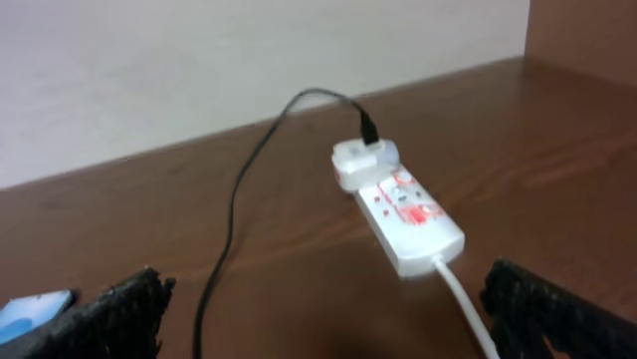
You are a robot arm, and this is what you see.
<question>Tell me the distance from the viewpoint to the white block at 363,161. Roughly is fine. Don't use digits.</question>
<answer>Thirty-three centimetres.</answer>
<question>I need the depth offset of the point at 25,187 relative to the point at 432,233, please. Roughly is fine. Don't use digits.</question>
<answer>Thirty centimetres.</answer>
<question>Guess how far the point at 609,212 is from the lens. Roughly is fine. Don't use digits.</question>
<answer>Twenty-nine centimetres.</answer>
<question>Given 48 centimetres, is the point at 245,320 nearer the camera than that? Answer yes or no.</question>
<answer>Yes.</answer>
<question>What's the distance to the point at 429,32 from the camera position? Roughly is fine. Don't use digits.</question>
<answer>Fifty-nine centimetres.</answer>
<question>Now determine: the point at 147,17 or the point at 541,190, which is farther from the camera?</question>
<answer>The point at 147,17.</answer>
